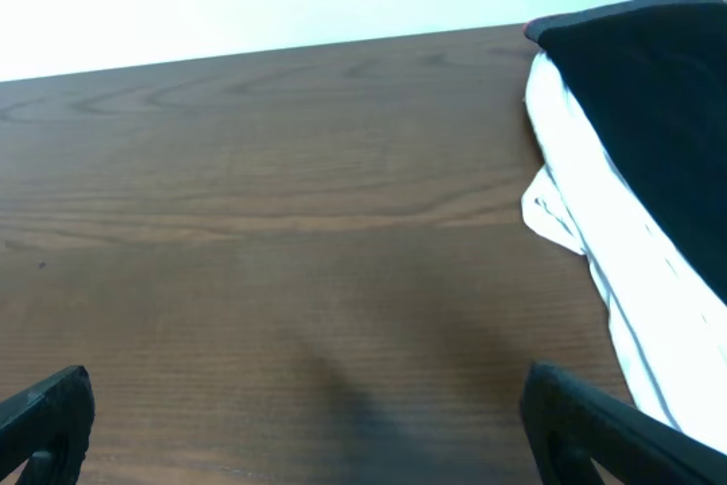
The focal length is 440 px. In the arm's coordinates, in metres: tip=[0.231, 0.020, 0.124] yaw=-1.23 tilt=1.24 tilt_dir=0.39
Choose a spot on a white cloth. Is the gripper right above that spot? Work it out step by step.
White cloth: pixel (673, 324)
Spot straight below the gripper: below the image
Error right in the image ≈ 0.173 m
Error up in the image ≈ 0.088 m
Image right, in the arm's axes = (cos(yaw), sin(yaw)) = (cos(-1.23), sin(-1.23)) = (0.334, -0.942)
Image up, in the arm's axes = (-sin(yaw), cos(yaw)) = (0.942, 0.334)
Move = error right × image right + error up × image up = 0.173 × (0.334, -0.942) + 0.088 × (0.942, 0.334) = (0.141, -0.134) m
New position = tip + move = (0.231, 0.020) + (0.141, -0.134) = (0.372, -0.114) m
Length of the move = √(0.141² + (-0.134)²) = 0.195 m
Lined up (within 0.02 m)? 0.195 ≥ 0.02, so no
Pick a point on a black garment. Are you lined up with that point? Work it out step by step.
Black garment: pixel (646, 59)
Spot straight below the gripper: below the image
Error right in the image ≈ 0.270 m
Error up in the image ≈ 0.317 m
Image right, in the arm's axes = (cos(yaw), sin(yaw)) = (cos(-1.23), sin(-1.23)) = (0.334, -0.942)
Image up, in the arm's axes = (-sin(yaw), cos(yaw)) = (0.942, 0.334)
Move = error right × image right + error up × image up = 0.270 × (0.334, -0.942) + 0.317 × (0.942, 0.334) = (0.389, -0.148) m
New position = tip + move = (0.231, 0.020) + (0.389, -0.148) = (0.620, -0.128) m
Length of the move = √(0.389² + (-0.148)²) = 0.416 m
Lined up (within 0.02 m)? 0.416 ≥ 0.02, so no
